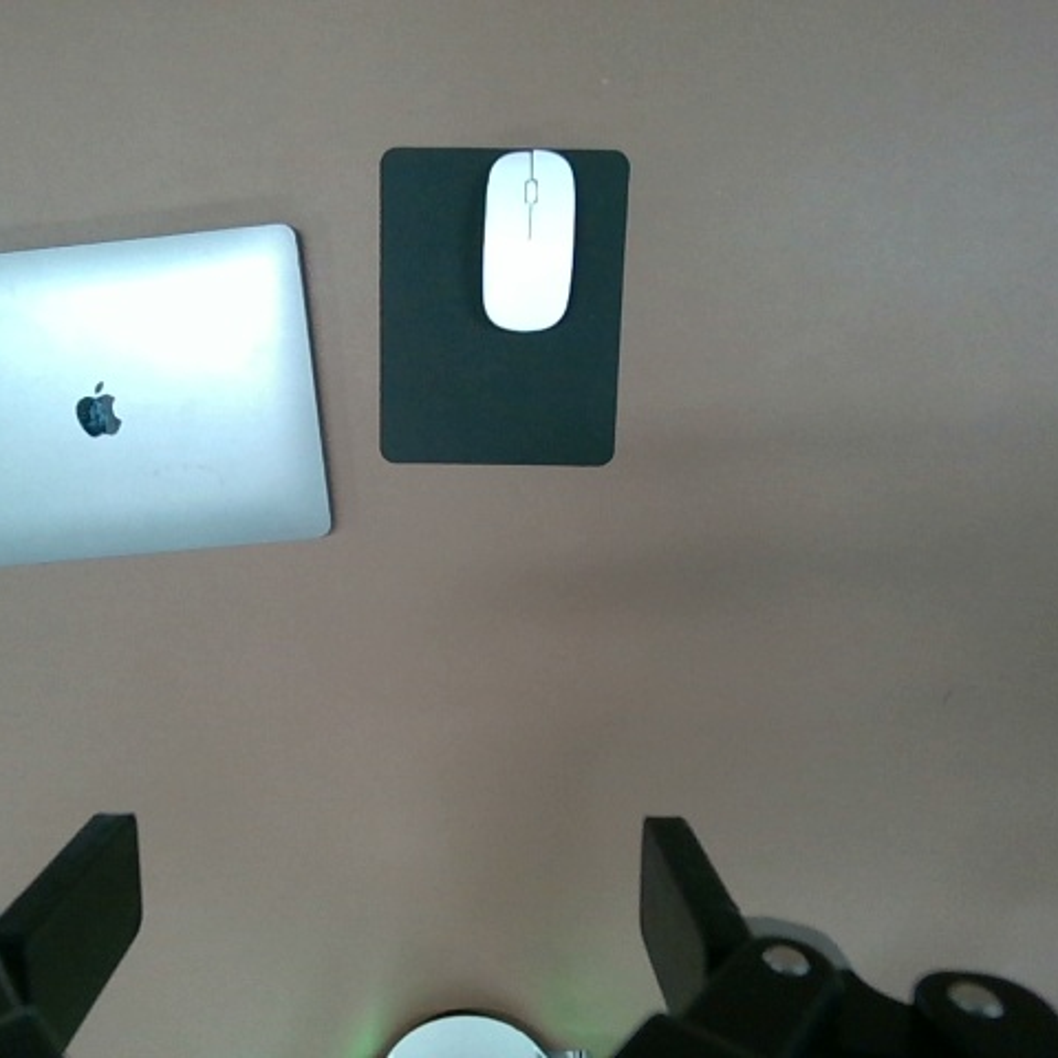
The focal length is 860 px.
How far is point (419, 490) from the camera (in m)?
0.612
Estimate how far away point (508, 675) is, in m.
0.642
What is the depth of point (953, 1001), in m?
0.096
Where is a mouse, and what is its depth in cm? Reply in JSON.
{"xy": [527, 258], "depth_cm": 55.6}
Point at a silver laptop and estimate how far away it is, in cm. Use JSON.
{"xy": [91, 402], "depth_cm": 58.9}
